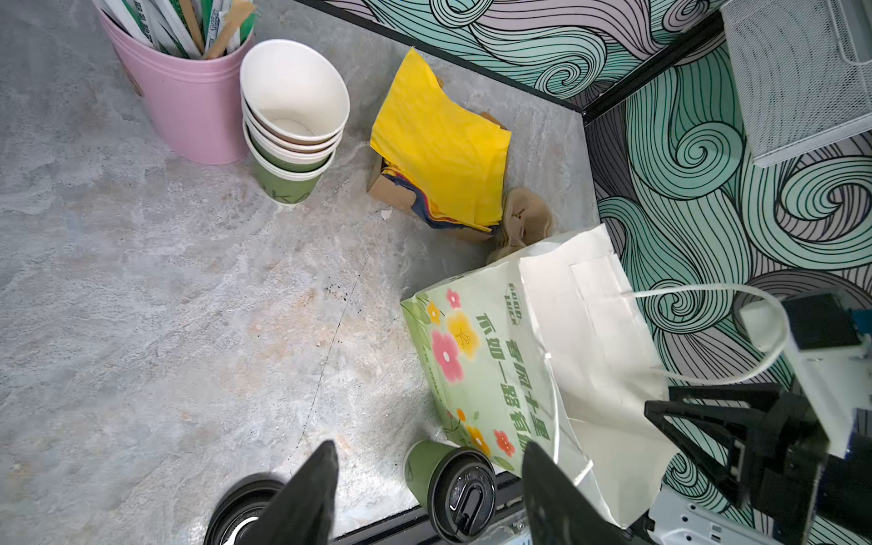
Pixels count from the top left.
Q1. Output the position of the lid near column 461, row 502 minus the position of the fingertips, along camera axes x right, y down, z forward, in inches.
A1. (1.3, 6.8, 9.1)

